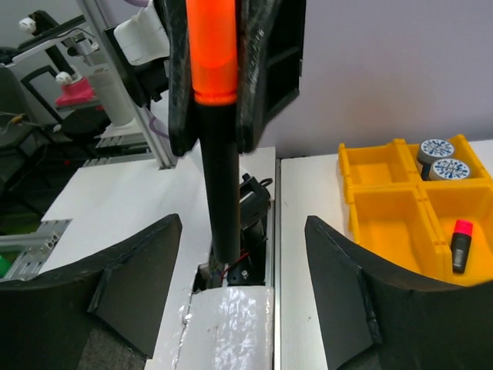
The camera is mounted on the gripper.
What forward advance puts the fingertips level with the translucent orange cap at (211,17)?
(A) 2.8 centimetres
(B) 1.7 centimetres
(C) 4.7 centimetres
B
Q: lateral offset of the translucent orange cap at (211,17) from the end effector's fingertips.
left: 0.7 centimetres
